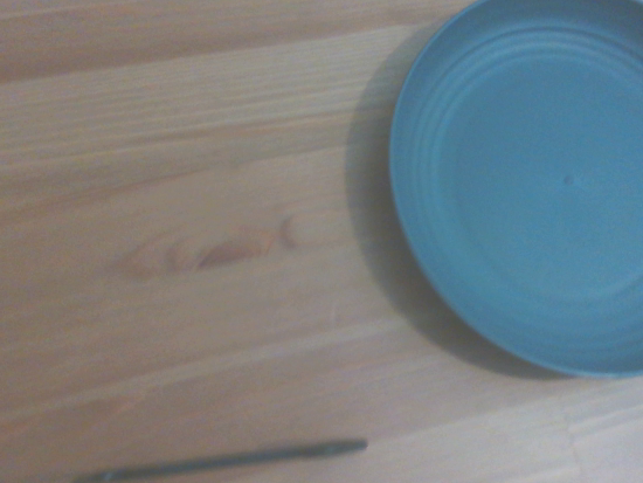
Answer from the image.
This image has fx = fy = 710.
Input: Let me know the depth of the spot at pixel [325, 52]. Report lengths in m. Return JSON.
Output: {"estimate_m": 0.374}
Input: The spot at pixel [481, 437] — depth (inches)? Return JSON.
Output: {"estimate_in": 12.8}
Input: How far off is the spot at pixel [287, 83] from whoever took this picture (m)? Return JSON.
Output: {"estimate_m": 0.366}
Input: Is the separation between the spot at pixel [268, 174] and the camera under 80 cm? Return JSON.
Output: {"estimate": true}
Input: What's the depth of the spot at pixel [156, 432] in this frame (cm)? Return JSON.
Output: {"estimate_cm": 30.8}
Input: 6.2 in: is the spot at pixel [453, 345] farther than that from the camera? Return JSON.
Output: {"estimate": true}
